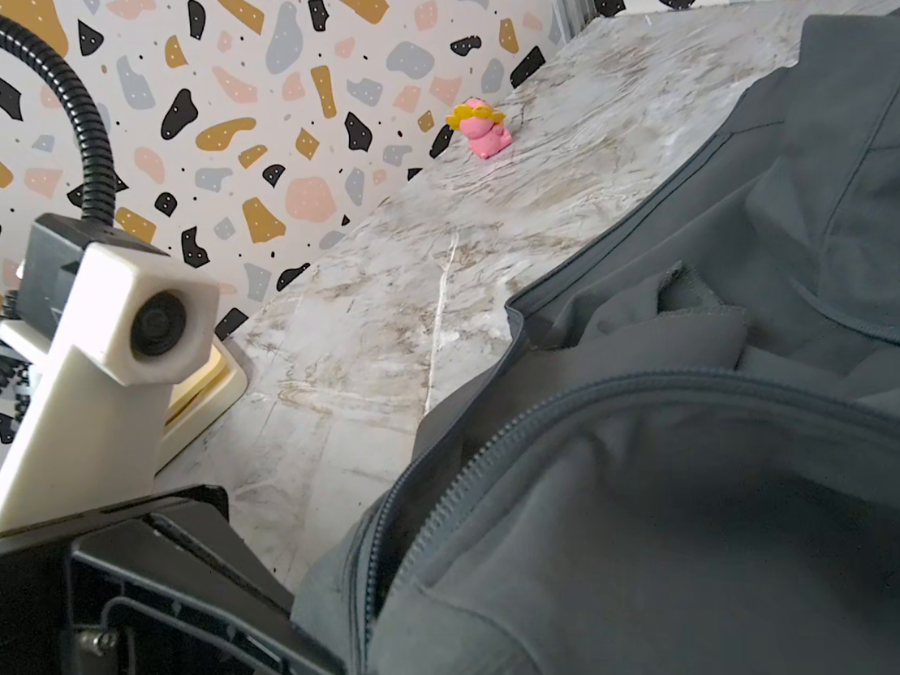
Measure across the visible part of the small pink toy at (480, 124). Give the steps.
Real size ≈ 5.8 cm
Edge pixels: (463, 104), (502, 149)
Size in the image = √((502 − 463)² + (149 − 104)²) = 60 px
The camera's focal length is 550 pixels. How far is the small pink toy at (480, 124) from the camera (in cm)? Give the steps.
Depth = focal length × real size ÷ size in the image = 550 × 5.8 ÷ 60 = 53.2 cm
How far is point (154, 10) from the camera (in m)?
0.522
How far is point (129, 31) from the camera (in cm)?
52.0
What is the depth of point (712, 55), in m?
0.482
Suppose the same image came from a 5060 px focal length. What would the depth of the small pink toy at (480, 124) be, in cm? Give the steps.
Depth = focal length × real size ÷ size in the image = 5060 × 5.8 ÷ 60 = 489.1 cm
